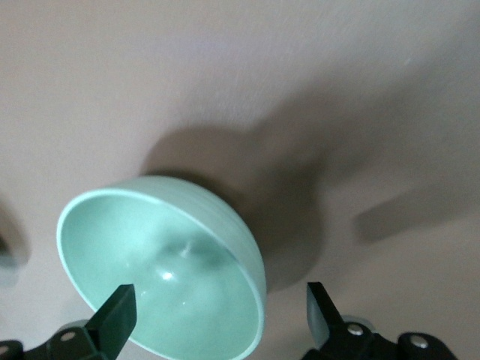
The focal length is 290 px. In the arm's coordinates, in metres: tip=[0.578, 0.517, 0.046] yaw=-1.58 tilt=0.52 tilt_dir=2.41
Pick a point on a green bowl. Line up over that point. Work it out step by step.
Green bowl: at (172, 247)
Spot straight below the gripper: (247, 239)
Error right in the picture ≈ -0.052 m
Error up in the picture ≈ -0.010 m
Picture right, in the arm's axes = (cos(yaw), sin(yaw)) = (cos(-1.58), sin(-1.58)) = (-0.009, -1.000)
Picture up, in the arm's axes = (-sin(yaw), cos(yaw)) = (1.000, -0.009)
Move = error right × picture right + error up × picture up = -0.052 × (-0.009, -1.000) + (-0.010) × (1.000, -0.009) = (-0.010, 0.052) m
Goal = tip + move = (0.578, 0.517) + (-0.010, 0.052) = (0.568, 0.569) m
Length of the move = √((-0.010)² + 0.052²) = 0.053 m
Lined up to begin with (within 0.02 m)? 0.053 ≥ 0.02, so no
